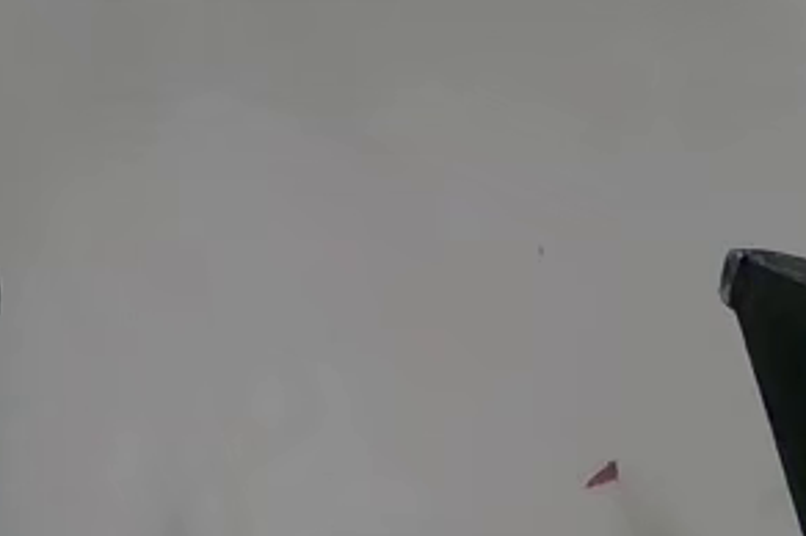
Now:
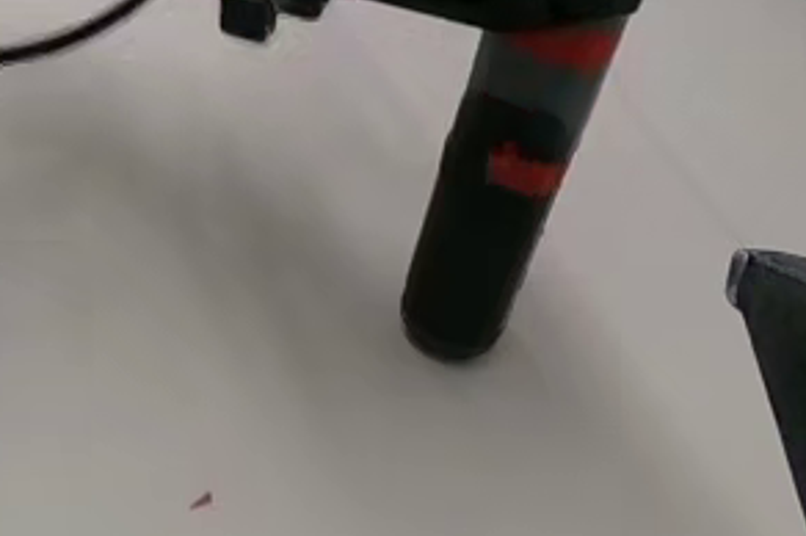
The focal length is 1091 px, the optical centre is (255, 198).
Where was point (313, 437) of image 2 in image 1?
hidden
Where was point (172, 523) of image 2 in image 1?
[576, 501]
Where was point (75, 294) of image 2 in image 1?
[404, 149]
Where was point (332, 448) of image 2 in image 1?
out of view
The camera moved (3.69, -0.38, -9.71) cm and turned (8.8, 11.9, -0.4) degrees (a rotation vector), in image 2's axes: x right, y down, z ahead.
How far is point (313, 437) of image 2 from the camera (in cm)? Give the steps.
Same point in image 1: hidden, so can't triangulate
Depth ≈ 30.2 cm
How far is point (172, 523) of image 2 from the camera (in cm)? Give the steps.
Same point in image 1: (576, 501)
Lens distortion: small
Without the rotation = (576, 501) rotated by (-8.8, -11.9, 0.4) degrees = (349, 677)
Disparity in x = 349 - 172 = 177 px
Pixels from centre = 349 - 255 = 94 px
Depth = (focal length · move right - pixels from centre · move ahead) / disparity = (1091 · 3.69 - 94 · (-9.71)) / 177 = (4025.79 - (-912.74)) / 177 = 4938.53 / 177 = 27.9 cm
